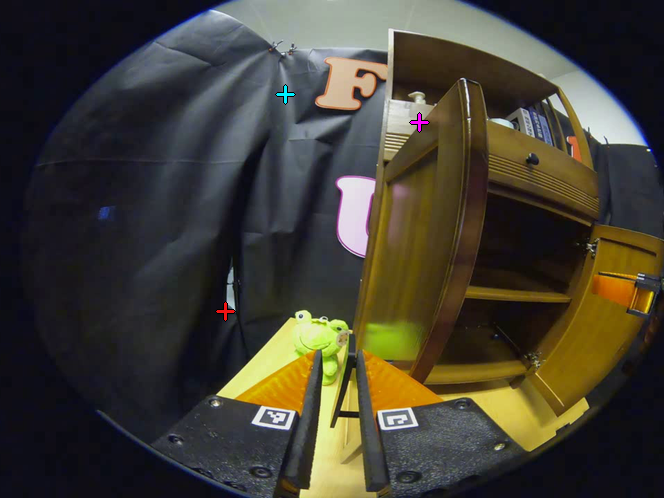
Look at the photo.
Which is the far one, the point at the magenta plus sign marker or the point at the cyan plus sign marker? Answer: the point at the cyan plus sign marker
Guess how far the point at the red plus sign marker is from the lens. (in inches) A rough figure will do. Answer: 24 inches
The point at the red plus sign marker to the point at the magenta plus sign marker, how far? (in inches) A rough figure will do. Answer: 29 inches
